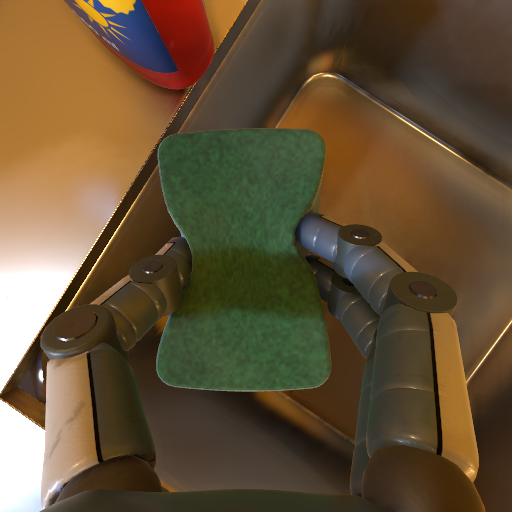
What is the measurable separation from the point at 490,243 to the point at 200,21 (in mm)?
426

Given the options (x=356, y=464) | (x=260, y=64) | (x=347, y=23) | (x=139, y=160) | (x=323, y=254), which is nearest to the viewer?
(x=356, y=464)

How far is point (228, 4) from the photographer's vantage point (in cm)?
16.1

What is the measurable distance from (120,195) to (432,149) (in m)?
0.389

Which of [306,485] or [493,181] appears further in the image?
[493,181]

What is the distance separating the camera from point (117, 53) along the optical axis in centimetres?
14.8

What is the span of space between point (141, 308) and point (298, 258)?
2.13 inches

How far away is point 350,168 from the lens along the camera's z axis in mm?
393

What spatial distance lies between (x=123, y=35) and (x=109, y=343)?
12.0 centimetres

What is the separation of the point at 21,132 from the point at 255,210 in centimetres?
15.5

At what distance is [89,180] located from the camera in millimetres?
168

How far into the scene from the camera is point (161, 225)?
0.244m

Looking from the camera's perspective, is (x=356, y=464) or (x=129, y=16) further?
(x=129, y=16)

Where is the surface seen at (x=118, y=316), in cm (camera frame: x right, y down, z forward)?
(-3.8, 1.7, 8.3)

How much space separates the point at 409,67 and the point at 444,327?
1.136 ft

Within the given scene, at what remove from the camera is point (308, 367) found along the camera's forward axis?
0.107 m

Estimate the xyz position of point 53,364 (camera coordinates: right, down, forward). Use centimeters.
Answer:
(-4.7, 2.5, 7.0)

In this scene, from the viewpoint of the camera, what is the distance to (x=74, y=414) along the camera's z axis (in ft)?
0.190

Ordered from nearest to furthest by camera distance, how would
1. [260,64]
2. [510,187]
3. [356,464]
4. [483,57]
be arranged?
[356,464], [260,64], [483,57], [510,187]

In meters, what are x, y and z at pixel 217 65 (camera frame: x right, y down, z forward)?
(-0.022, -0.110, 0.173)

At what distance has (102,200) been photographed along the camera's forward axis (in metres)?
0.168

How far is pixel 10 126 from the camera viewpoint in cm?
16.9

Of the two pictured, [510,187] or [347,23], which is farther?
[510,187]
